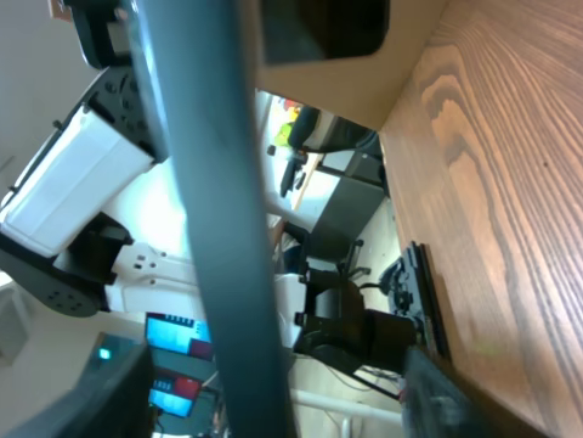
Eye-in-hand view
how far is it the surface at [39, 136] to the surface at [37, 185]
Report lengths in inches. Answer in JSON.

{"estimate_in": 122.2}

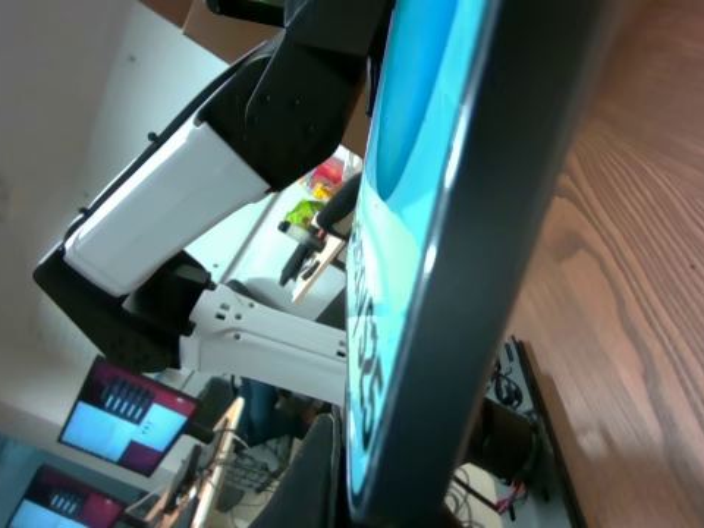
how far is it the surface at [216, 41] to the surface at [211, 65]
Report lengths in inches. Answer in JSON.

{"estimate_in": 67.8}

